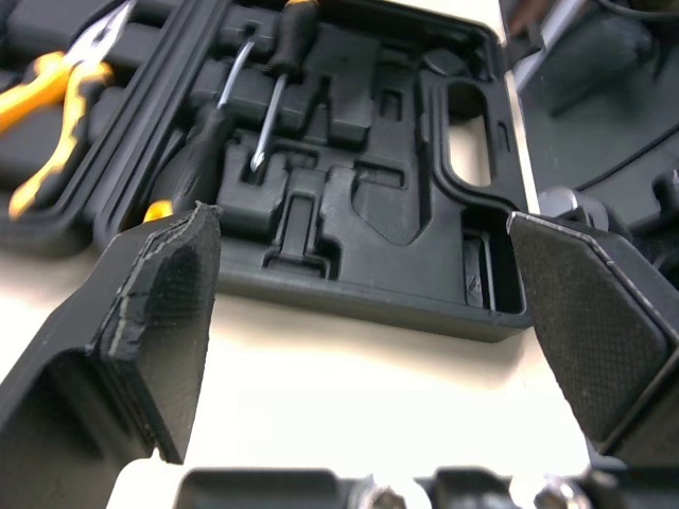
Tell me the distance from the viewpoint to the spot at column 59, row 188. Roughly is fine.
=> approximately 7 in
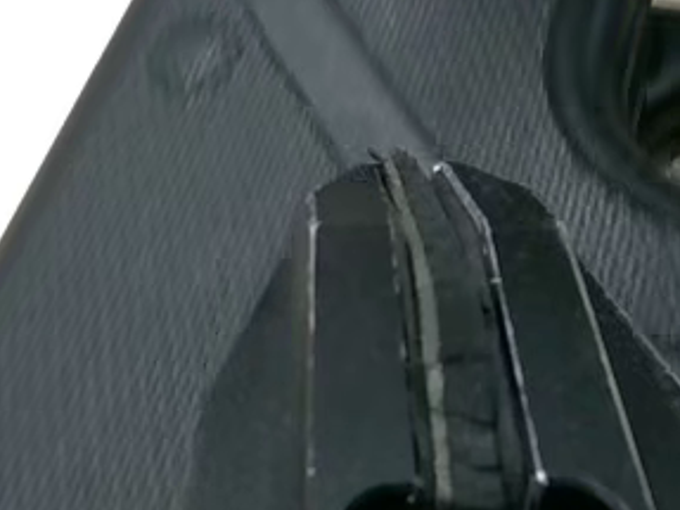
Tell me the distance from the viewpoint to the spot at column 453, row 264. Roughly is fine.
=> approximately 3 in
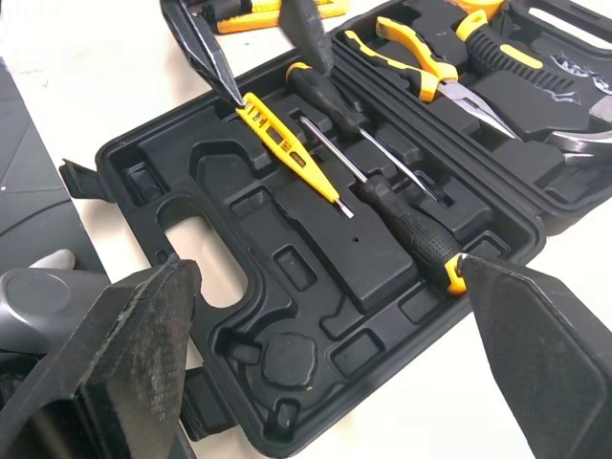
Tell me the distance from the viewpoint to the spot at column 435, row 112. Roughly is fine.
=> approximately 10 in
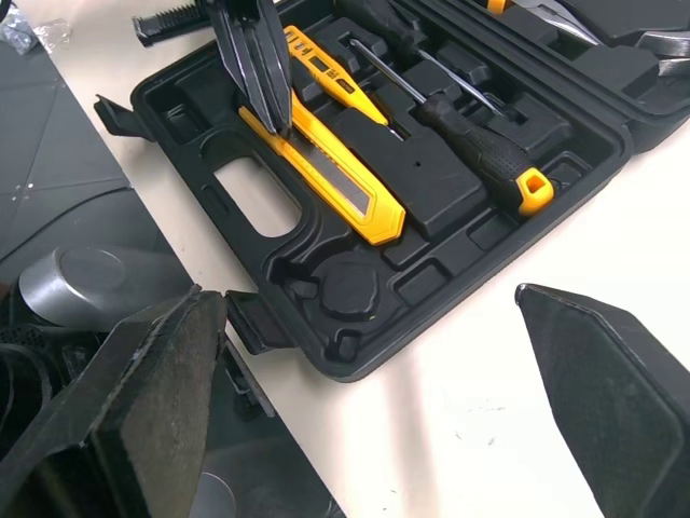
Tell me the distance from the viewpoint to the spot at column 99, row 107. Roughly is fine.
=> approximately 9 in
